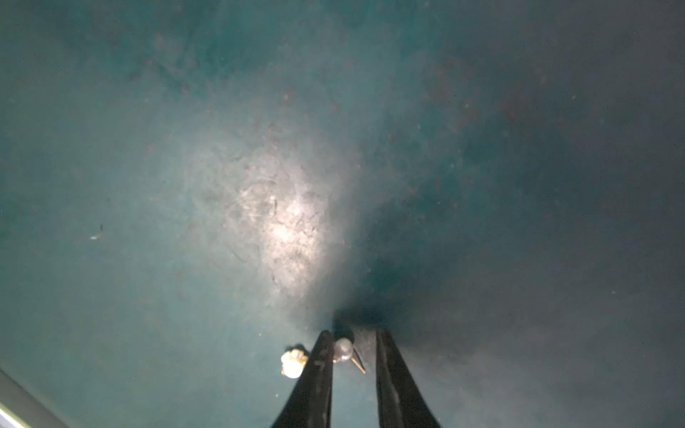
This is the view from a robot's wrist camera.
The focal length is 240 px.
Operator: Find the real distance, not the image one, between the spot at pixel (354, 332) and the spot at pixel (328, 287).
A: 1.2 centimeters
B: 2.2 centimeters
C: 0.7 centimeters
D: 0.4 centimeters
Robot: B
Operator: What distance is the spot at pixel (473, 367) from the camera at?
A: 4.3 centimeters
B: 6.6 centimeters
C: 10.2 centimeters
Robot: C
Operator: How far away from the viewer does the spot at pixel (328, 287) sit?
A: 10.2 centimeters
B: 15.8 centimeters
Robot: A
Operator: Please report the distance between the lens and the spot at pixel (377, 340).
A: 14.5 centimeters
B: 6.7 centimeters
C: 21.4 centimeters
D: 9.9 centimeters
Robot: D
